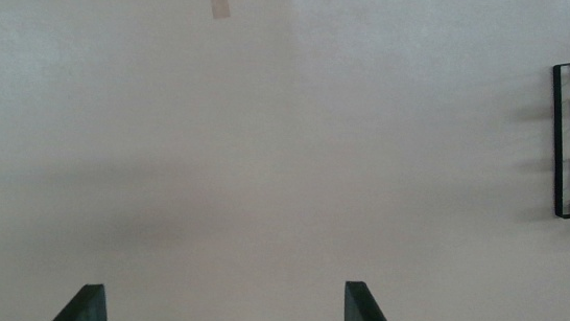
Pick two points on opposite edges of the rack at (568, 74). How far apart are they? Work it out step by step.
Real span ≈ 22.7 cm
Opposite edges: (568, 63), (568, 218)
Span in the image = 218 - 63 = 155 px
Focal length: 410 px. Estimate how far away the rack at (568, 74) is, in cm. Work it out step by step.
Depth = focal length * real span / span in the image = 410 * 22.7 / 155 = 60.0 cm
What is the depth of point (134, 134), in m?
0.589
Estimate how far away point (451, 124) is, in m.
0.583
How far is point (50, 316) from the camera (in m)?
0.628
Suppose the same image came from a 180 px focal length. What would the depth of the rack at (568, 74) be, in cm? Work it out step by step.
Depth = focal length * real span / span in the image = 180 * 22.7 / 155 = 26.4 cm
